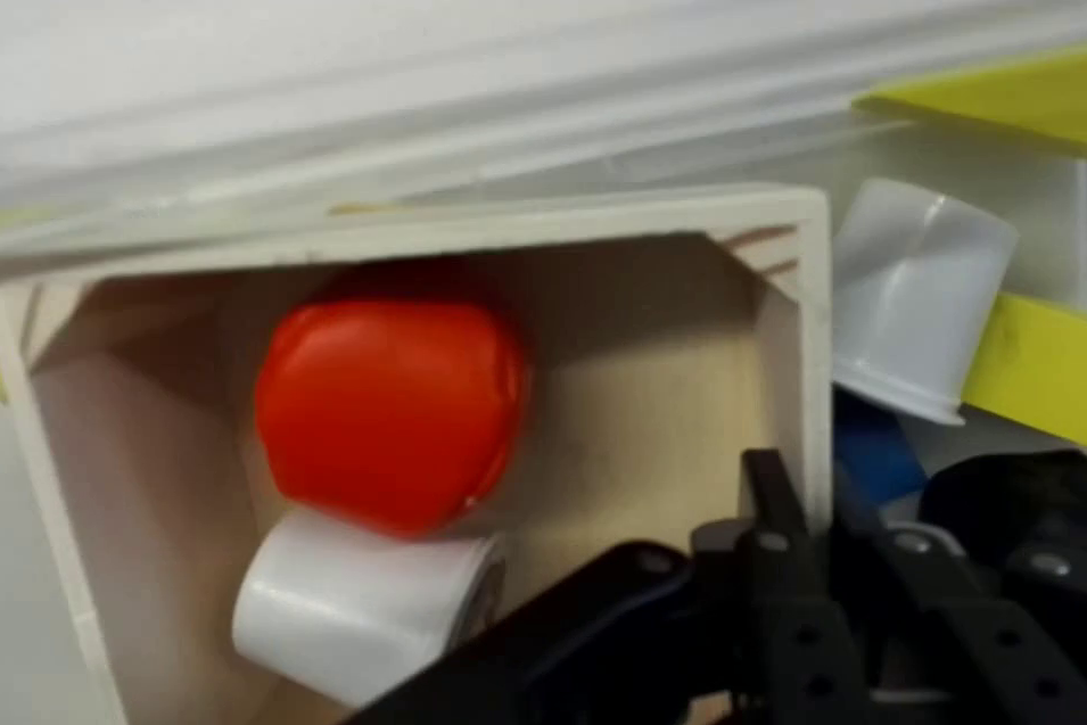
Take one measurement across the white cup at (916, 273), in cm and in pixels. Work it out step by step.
Real size ≈ 4.6 cm
Edges: (878, 401), (940, 194)
Apparent size = sqrt((940 - 878)^2 + (401 - 194)^2) = 216 px
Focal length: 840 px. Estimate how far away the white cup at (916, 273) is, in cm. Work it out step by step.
Depth = focal length * real size / apparent size = 840 * 4.6 / 216 = 17.9 cm
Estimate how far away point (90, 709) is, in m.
0.27
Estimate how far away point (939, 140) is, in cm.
20.6
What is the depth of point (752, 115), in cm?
20.6
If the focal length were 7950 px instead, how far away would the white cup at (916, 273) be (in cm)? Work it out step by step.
Depth = focal length * real size / apparent size = 7950 * 4.6 / 216 = 169.3 cm
